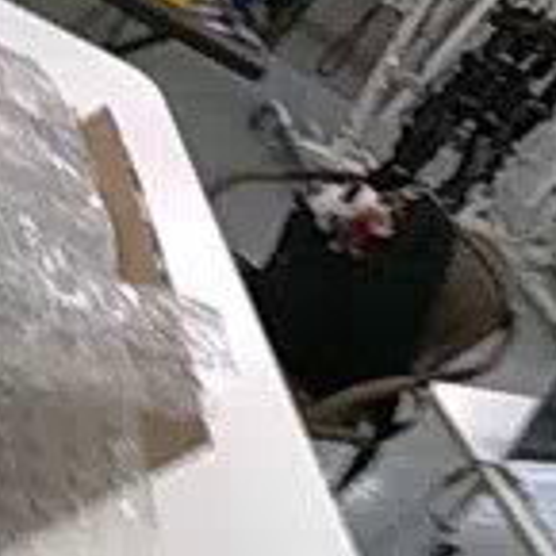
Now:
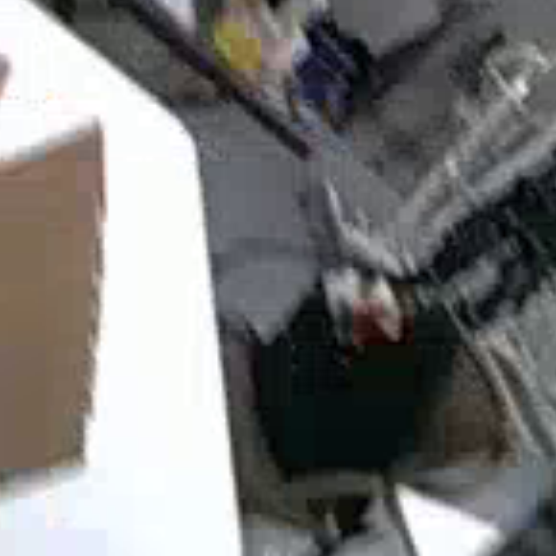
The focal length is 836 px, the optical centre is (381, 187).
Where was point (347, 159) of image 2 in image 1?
[288, 71]
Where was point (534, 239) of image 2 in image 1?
[488, 113]
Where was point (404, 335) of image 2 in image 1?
[396, 230]
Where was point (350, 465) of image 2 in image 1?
[378, 376]
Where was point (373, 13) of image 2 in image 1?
out of view
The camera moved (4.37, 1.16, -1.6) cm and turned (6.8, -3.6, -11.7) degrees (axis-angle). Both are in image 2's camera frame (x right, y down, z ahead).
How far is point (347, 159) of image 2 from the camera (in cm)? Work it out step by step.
Match in image 1: (288, 71)
Lens distortion: small
Corrected for the turn = (288, 71) rotated by (-6.8, 3.6, 11.7) degrees = (356, 160)
Parallax in x = 356 - 347 = 9 px, too small to triangulate
Estimated depth ≈ 468.6 cm
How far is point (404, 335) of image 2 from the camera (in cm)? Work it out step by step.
Match in image 1: (396, 230)
Lens distortion: small
Corrected for the turn = (396, 230) rotated by (-6.8, 3.6, 11.7) degrees = (430, 338)
Parallax in x = 430 - 404 = 26 px
Pixels from centre = 430 - 381 = 49 px
Depth = (focal length · move right - pixels from centre · move ahead) / parallax = (836 · 4.37 - 49 · (-1.6)) / 26 = (3653.32 - (-78.4)) / 26 = 3731.72 / 26 = 143.5 cm
